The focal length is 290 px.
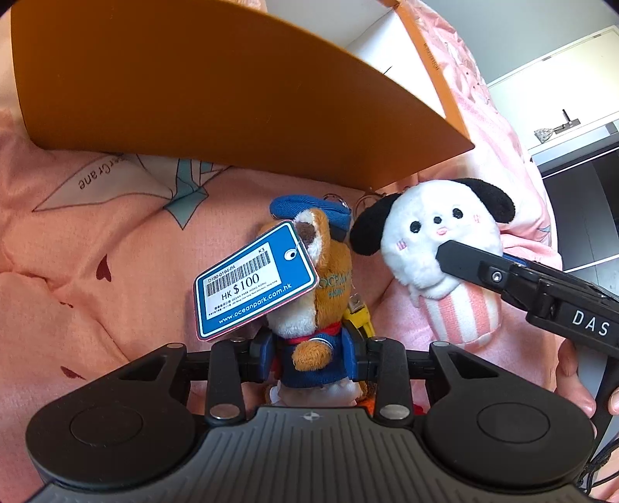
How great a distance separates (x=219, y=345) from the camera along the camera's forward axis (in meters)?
0.094

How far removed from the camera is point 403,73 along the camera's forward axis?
0.789ft

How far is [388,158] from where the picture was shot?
206 millimetres

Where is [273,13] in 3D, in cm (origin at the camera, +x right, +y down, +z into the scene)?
(-4.2, -27.7, 23.7)

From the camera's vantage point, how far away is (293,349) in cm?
12.1

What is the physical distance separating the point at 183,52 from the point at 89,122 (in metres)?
0.068

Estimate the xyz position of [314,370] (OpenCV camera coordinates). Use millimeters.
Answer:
(1, 47, 116)

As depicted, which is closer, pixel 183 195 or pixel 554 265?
pixel 183 195

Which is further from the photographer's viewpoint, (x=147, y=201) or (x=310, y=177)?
(x=310, y=177)

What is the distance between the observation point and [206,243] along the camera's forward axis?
0.539 ft

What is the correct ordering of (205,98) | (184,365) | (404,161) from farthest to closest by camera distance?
(404,161) > (205,98) > (184,365)

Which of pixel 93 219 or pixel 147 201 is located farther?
pixel 147 201

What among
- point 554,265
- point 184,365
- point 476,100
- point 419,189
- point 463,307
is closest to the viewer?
point 184,365

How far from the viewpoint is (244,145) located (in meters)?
0.168

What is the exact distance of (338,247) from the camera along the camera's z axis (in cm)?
13.0

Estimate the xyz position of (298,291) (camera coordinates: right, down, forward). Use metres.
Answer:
(-0.004, 0.012, 0.102)

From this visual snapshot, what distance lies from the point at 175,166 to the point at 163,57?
0.307 feet

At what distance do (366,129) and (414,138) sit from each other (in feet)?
0.127

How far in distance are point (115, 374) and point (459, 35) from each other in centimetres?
260.3

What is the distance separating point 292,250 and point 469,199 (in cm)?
11.4

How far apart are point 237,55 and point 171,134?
0.222 ft

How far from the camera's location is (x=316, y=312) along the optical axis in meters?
0.119

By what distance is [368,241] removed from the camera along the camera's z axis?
19.1 cm
